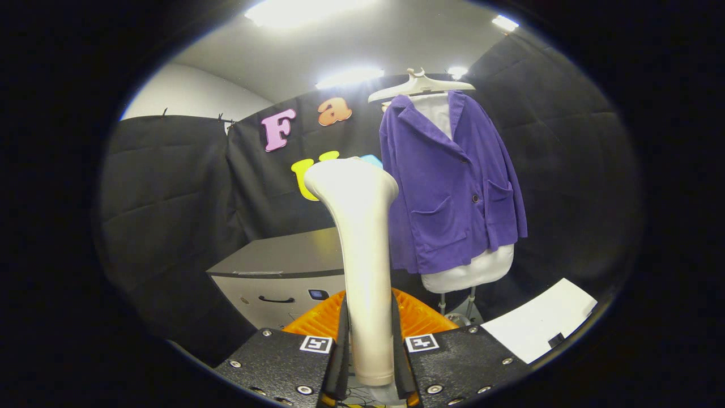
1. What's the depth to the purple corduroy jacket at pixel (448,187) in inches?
19.0in
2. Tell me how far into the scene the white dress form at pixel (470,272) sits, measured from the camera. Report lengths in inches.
18.6in
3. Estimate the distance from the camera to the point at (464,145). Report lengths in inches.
17.9in
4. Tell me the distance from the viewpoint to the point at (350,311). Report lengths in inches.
4.0in
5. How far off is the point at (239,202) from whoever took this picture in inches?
41.0in
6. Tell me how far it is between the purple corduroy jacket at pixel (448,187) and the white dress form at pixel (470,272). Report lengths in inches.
11.8in
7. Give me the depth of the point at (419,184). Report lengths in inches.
19.4in
